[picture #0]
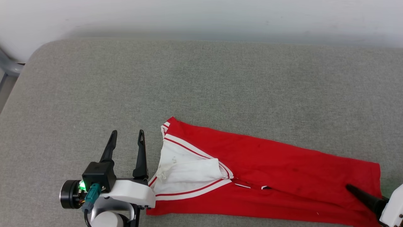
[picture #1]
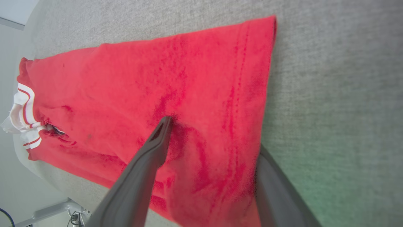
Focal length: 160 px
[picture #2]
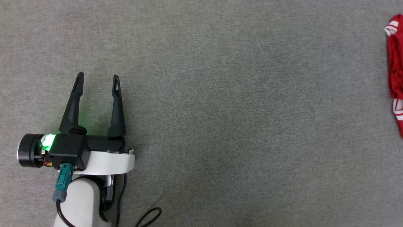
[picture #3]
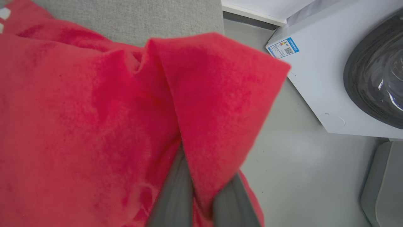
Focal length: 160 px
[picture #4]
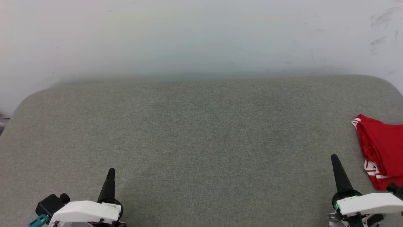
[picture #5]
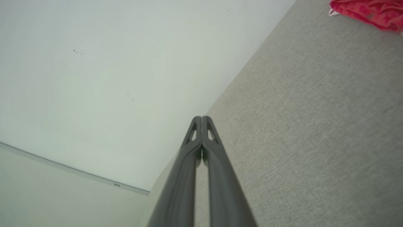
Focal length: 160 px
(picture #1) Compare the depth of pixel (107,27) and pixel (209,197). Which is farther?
Pixel (107,27) sits farther back.

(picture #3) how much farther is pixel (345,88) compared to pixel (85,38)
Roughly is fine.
By about 49 centimeters.

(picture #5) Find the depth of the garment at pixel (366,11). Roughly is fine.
About 15 centimeters.

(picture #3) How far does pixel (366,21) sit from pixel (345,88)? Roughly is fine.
Best guess: 27 centimeters.

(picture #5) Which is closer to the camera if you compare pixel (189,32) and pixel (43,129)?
It looks like pixel (189,32) is nearer.

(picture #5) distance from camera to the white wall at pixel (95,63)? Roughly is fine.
Close to 60 centimeters.

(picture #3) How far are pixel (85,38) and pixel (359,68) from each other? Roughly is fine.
It's about 76 centimeters.

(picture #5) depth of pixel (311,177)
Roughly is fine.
15 centimeters or so.

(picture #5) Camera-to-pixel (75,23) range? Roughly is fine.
52 centimeters, roughly.

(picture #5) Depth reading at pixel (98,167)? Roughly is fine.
96 centimeters from the camera.

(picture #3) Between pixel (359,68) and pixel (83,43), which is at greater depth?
That's pixel (359,68).

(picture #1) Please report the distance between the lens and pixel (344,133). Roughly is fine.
7 centimeters from the camera.

